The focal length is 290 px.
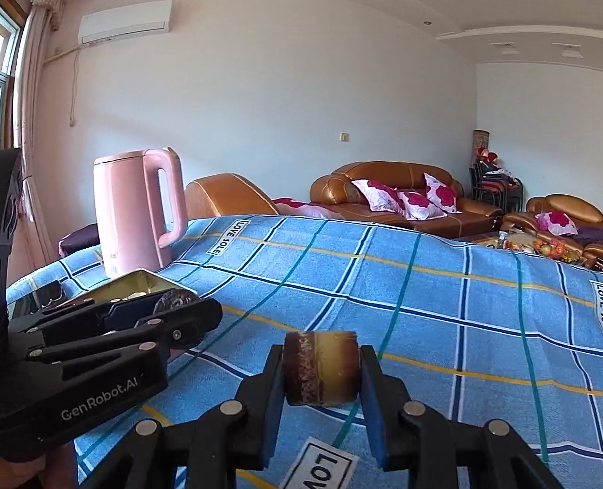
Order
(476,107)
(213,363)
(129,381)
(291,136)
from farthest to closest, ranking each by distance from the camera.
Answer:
(476,107) → (291,136) → (213,363) → (129,381)

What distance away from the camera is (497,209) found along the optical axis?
2817 millimetres

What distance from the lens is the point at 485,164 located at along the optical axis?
3.200 metres

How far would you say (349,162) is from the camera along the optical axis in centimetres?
287.5

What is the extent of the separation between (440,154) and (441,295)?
374.8 centimetres

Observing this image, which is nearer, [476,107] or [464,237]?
[464,237]

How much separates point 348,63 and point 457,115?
1.948 meters

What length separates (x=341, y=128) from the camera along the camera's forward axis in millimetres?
2735

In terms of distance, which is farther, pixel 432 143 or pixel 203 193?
pixel 432 143

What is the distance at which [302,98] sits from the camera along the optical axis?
8.122ft

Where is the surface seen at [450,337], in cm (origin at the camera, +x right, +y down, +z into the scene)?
(15.5, 9.3, 25.6)

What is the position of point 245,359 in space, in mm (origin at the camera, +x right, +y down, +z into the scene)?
(-53, 105, 245)

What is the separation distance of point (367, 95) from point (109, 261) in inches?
119.88

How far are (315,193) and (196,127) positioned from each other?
1241 millimetres

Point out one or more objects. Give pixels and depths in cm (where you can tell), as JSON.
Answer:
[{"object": "brown-and-yellow fruit", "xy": [321, 366], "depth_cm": 10.1}, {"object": "air conditioner", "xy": [125, 23]}]

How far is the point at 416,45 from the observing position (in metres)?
2.823

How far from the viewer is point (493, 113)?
3.334 m

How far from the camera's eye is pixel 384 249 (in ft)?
1.310
